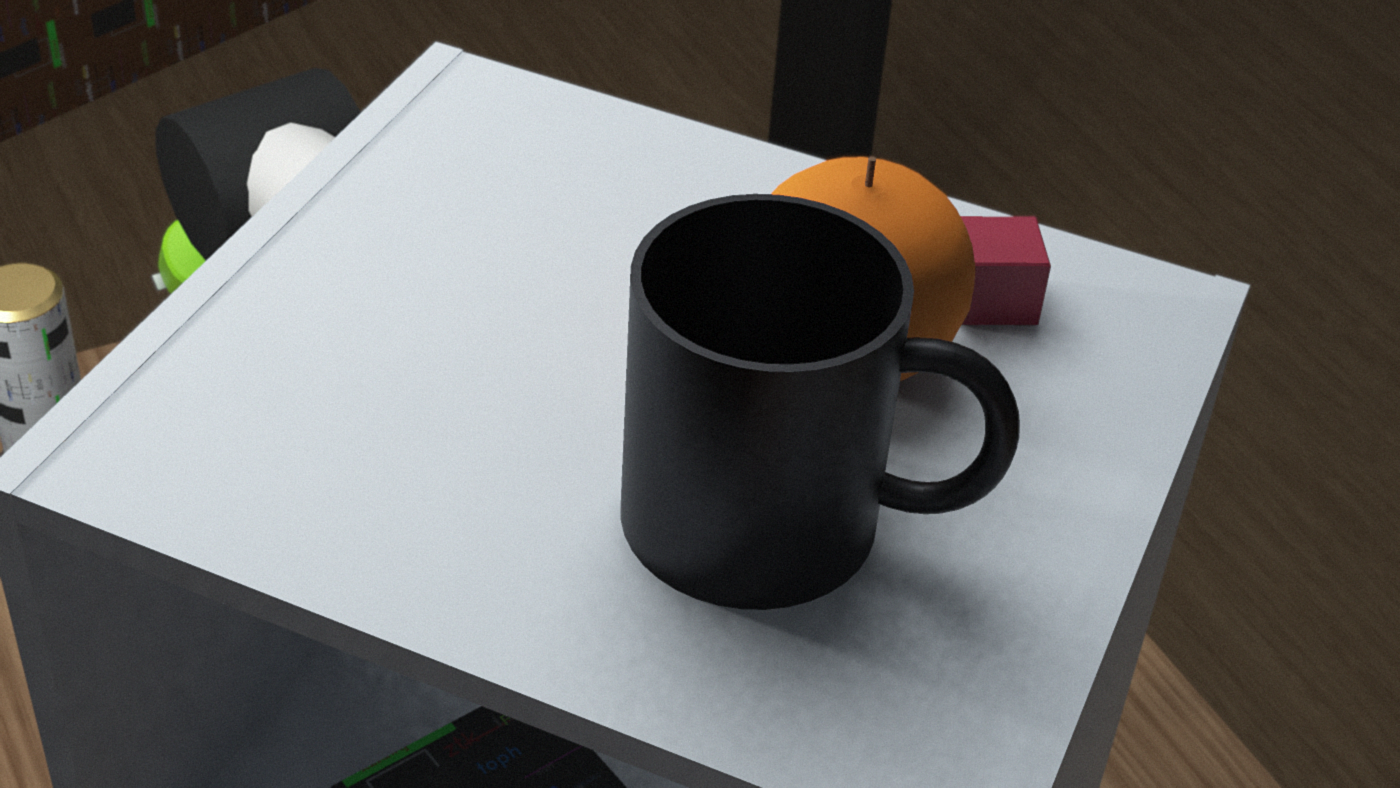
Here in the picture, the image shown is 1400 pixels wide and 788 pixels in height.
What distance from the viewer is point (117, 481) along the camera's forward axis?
2.093ft

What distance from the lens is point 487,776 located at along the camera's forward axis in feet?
2.638

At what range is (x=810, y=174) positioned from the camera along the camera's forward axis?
0.665m

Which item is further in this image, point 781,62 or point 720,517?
point 781,62

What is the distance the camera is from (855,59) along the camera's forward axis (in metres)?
2.733

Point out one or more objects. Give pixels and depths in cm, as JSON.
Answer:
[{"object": "mug", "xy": [778, 439], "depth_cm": 56.6}, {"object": "block", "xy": [1007, 270], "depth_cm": 70.2}]

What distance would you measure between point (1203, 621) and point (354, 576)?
2.239m

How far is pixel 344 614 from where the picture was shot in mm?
602

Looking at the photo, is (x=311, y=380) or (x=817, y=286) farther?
(x=311, y=380)

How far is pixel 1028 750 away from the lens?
0.578m

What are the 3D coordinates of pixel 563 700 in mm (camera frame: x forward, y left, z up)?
(583, 39, -87)

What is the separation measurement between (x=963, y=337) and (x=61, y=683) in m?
0.329

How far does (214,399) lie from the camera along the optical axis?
66.8 cm

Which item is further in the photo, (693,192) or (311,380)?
(693,192)

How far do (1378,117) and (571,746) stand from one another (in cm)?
314.1

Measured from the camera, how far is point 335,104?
48.95 inches

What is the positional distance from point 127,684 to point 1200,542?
2.261m

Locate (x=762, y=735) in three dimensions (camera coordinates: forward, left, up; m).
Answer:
(0.577, -0.018, -0.096)
